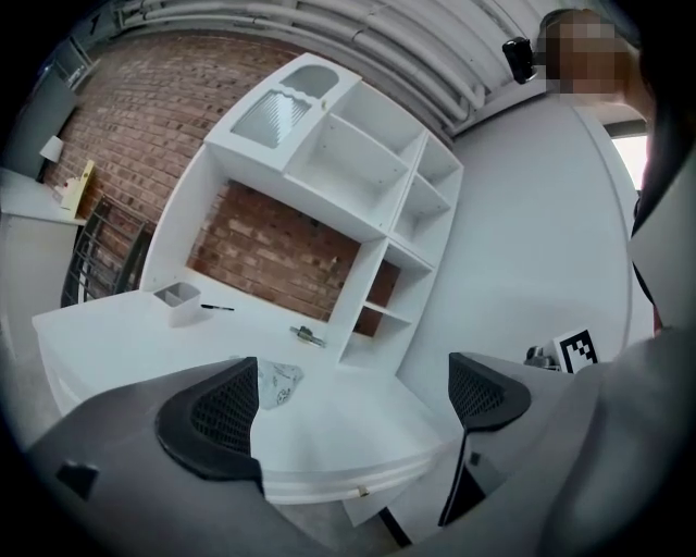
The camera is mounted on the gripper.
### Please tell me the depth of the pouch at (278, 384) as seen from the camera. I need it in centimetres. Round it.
28 centimetres

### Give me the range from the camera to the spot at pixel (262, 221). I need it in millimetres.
696 millimetres

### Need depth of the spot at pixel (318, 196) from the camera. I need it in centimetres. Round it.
49 centimetres

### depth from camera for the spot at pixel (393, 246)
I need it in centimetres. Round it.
61 centimetres

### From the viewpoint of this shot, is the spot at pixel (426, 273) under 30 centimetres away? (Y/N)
N

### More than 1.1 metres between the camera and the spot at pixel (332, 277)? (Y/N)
N

